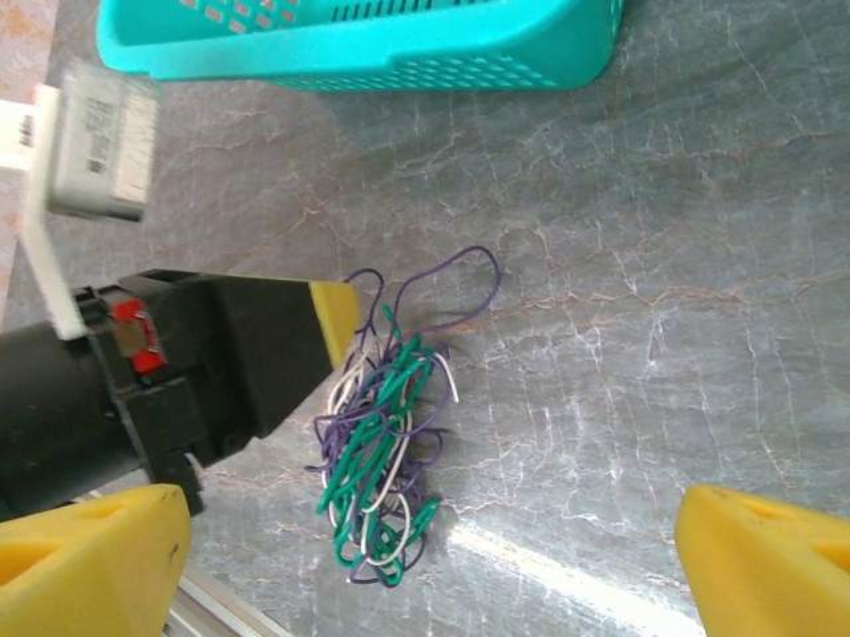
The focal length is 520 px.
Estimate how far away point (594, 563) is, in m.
0.207
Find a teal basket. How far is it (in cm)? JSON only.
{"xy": [314, 45], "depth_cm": 16.9}
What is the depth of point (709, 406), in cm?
19.0
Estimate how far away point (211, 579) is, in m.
0.331
